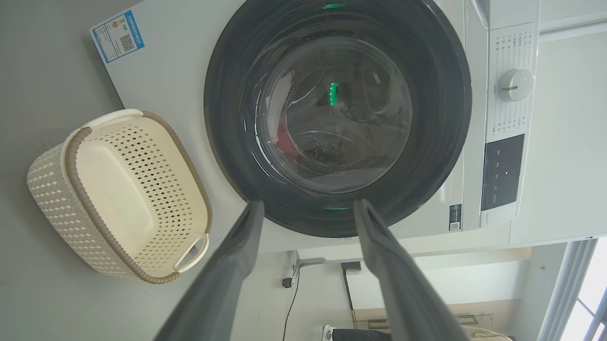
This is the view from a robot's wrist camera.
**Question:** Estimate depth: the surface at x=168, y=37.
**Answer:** 12.9in

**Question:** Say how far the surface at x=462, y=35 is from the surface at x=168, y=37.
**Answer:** 15.6in

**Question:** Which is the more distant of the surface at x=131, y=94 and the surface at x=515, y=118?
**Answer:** the surface at x=131, y=94

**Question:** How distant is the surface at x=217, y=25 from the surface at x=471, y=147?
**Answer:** 16.1in

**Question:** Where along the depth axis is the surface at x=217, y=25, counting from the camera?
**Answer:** 12.4in

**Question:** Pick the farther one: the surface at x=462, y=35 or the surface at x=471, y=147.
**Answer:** the surface at x=471, y=147

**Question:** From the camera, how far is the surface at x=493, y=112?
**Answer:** 12.9in

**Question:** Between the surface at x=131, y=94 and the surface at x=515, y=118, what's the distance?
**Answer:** 23.8in

